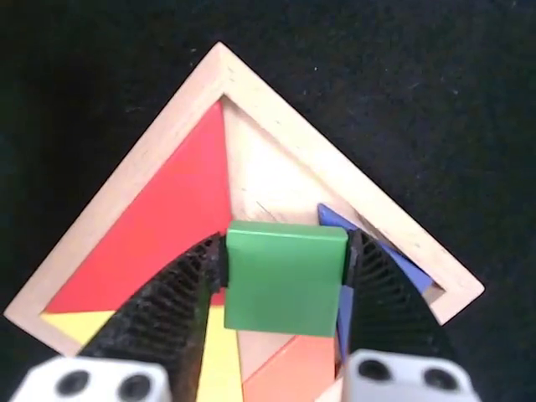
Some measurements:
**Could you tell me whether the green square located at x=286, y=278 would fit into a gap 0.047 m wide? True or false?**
true

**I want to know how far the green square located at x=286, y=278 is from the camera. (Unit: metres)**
0.120 m

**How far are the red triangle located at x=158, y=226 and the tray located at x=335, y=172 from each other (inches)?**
2.4 in

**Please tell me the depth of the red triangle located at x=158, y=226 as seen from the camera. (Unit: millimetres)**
125 mm

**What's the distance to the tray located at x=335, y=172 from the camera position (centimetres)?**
12.4 cm

